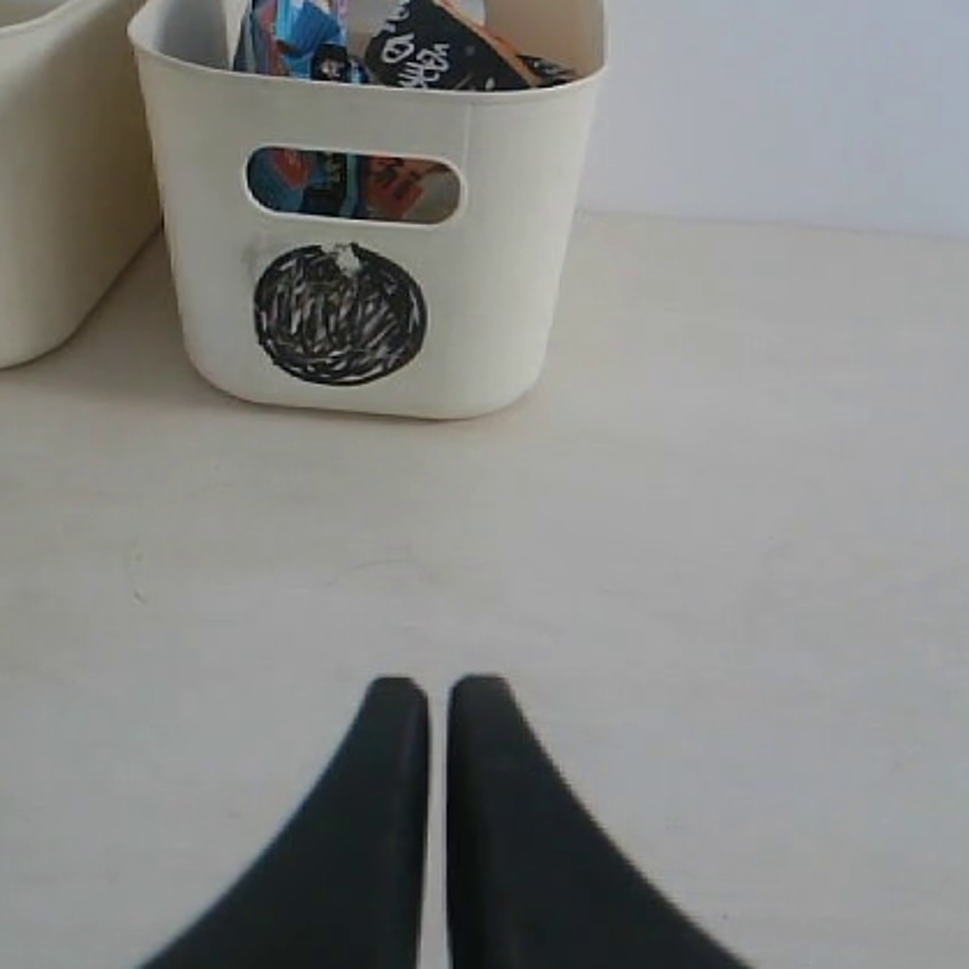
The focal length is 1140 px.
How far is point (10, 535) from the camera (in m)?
0.405
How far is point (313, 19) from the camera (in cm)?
41.9
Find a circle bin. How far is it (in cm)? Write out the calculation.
Pixel: (472, 278)
Opposite edges: (160, 181), (579, 181)
Size in pixels = 579 - 160 = 419 px
Actual size: about 15.6 cm
Distance = focal length * actual size / size in pixels = 1140 * 15.6 / 419 = 42.4 cm
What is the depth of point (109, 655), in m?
0.361
